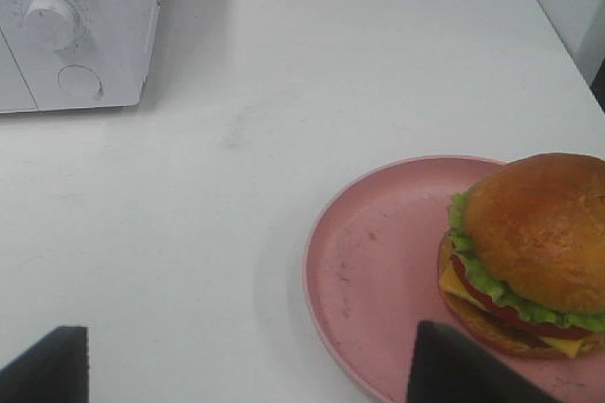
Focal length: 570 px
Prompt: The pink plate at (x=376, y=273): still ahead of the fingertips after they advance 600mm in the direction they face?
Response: no

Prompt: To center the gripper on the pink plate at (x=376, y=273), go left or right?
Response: right

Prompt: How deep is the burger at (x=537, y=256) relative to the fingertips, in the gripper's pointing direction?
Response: roughly 7in

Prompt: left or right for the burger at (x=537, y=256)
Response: right

